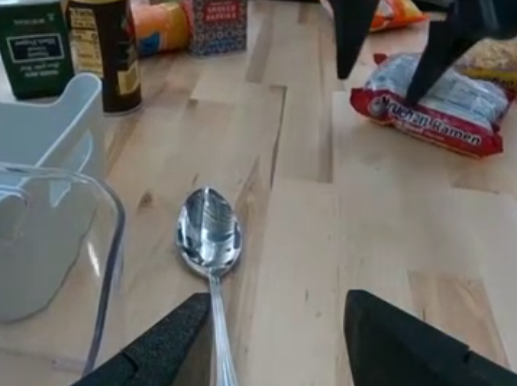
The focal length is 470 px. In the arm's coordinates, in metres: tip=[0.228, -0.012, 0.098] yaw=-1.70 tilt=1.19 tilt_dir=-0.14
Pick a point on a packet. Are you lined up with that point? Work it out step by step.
Packet: at (429, 101)
Going straight down, the gripper lands: below the image
Gap right in the image ~ 0.143 m
Gap up in the image ~ 0.278 m
Image right, in the arm's axes = (cos(yaw), sin(yaw)) = (cos(-1.70), sin(-1.70)) = (-0.129, -0.992)
Image up, in the arm's axes = (-sin(yaw), cos(yaw)) = (0.992, -0.129)
Move = gap right * image right + gap up * image up = 0.143 * (-0.129, -0.992) + 0.278 * (0.992, -0.129) = (0.257, -0.178) m
New position = tip + move = (0.228, -0.012) + (0.257, -0.178) = (0.485, -0.190) m
Length of the move = sqrt(0.257**2 + (-0.178)**2) = 0.313 m
Lined up (within 0.02 m)? 0.313 >= 0.02, so no
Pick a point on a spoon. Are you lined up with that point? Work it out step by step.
Spoon: at (209, 239)
Going straight down, the gripper lands: below the image
Gap right in the image ~ -0.025 m
Gap up in the image ~ 0.131 m
Image right, in the arm's axes = (cos(yaw), sin(yaw)) = (cos(-1.70), sin(-1.70)) = (-0.129, -0.992)
Image up, in the arm's axes = (-sin(yaw), cos(yaw)) = (0.992, -0.129)
Move = gap right * image right + gap up * image up = -0.025 * (-0.129, -0.992) + 0.131 * (0.992, -0.129) = (0.133, 0.008) m
New position = tip + move = (0.228, -0.012) + (0.133, 0.008) = (0.361, -0.004) m
Length of the move = sqrt(0.133**2 + 0.008**2) = 0.133 m
Lined up (within 0.02 m)? 0.133 >= 0.02, so no
